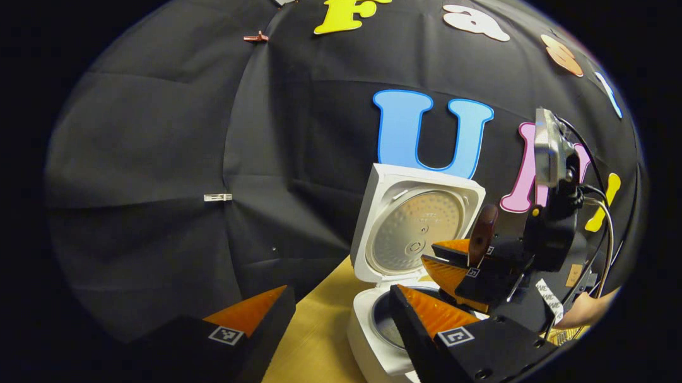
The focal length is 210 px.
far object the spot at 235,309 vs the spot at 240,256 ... The spot at 240,256.
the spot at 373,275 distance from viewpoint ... 35.8 centimeters.
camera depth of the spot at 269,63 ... 62.1 centimeters.
